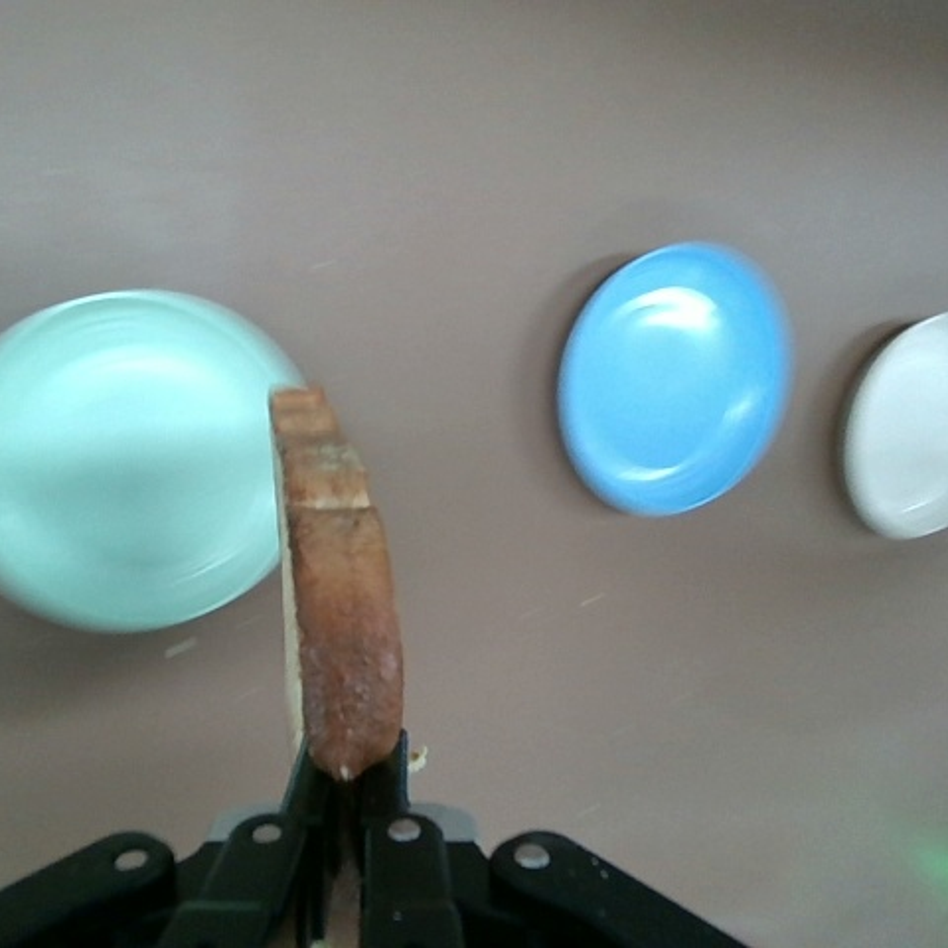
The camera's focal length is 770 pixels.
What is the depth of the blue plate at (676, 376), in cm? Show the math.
Physical size ≈ 19.9 cm
Edge pixels: (674, 245), (674, 514)
Apparent size = 514 − 245 = 269 px
Distance from the camera = focal length × physical size ÷ apparent size = 770 × 19.9 ÷ 269 = 57.0 cm
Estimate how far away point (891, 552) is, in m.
0.714
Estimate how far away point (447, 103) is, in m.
0.486
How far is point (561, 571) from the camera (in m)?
0.590
